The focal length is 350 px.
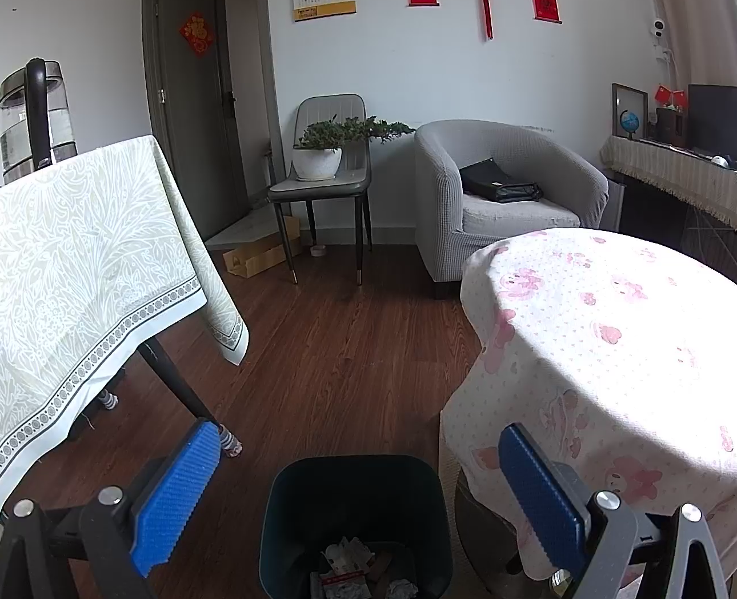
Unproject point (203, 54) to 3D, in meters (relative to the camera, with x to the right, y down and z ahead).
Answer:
(-1.191, -1.861, 1.928)

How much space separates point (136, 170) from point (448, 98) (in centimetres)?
153.1

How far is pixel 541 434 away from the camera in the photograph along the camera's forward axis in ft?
0.76

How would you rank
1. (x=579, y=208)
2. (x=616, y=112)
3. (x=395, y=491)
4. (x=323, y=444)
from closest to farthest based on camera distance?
1. (x=395, y=491)
2. (x=323, y=444)
3. (x=579, y=208)
4. (x=616, y=112)

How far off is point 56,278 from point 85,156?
0.508 ft

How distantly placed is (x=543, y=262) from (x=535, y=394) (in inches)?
8.37

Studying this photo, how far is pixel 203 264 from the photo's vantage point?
1.751 ft

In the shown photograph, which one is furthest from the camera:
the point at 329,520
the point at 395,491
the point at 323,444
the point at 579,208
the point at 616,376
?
the point at 579,208

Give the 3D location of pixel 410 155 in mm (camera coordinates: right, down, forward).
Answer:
(212, -719, 1644)

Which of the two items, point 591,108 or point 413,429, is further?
point 591,108

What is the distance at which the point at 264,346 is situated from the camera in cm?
115.6

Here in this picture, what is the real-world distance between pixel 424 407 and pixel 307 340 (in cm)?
48.2

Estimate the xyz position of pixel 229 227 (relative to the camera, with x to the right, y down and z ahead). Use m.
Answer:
(-1.057, -0.564, 2.517)

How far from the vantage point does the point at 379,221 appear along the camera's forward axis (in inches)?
72.65

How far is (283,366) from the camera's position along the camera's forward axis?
1062mm

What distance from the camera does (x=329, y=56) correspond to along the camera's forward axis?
1.45 meters

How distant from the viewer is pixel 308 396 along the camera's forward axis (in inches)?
36.93

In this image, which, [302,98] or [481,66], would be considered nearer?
[481,66]

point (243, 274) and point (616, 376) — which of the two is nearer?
point (616, 376)

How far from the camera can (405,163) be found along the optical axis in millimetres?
1670

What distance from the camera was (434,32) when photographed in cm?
132.1

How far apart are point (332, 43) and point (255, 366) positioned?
1556mm

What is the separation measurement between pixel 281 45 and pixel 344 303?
1.39 metres
